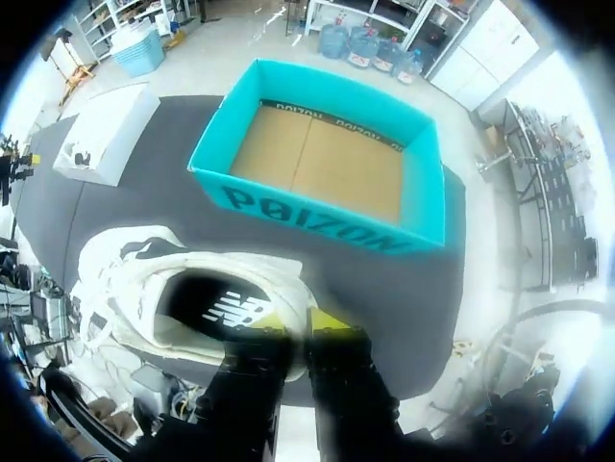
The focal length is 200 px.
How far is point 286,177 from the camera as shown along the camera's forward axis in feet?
1.353

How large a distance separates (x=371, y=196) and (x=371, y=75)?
201.0cm

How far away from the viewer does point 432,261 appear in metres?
0.431

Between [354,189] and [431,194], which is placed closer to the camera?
[431,194]

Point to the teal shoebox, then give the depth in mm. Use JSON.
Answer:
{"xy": [327, 226], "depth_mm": 332}

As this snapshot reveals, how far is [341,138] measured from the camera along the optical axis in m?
0.443

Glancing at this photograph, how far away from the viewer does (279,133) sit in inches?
16.76

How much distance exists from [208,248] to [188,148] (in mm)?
251

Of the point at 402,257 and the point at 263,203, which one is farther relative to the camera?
the point at 402,257

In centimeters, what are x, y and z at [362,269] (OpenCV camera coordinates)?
(12.9, 7.4, 40.6)

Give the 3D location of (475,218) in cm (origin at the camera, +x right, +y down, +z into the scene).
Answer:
(61.0, -5.1, 51.4)

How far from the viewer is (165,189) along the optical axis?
38.3 cm

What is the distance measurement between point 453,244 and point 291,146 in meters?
0.498

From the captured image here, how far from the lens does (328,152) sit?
0.432 meters

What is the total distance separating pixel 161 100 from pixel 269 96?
37.0cm

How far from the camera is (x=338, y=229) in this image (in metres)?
0.333

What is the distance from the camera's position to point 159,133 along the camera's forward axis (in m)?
0.403

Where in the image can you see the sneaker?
(145,279)
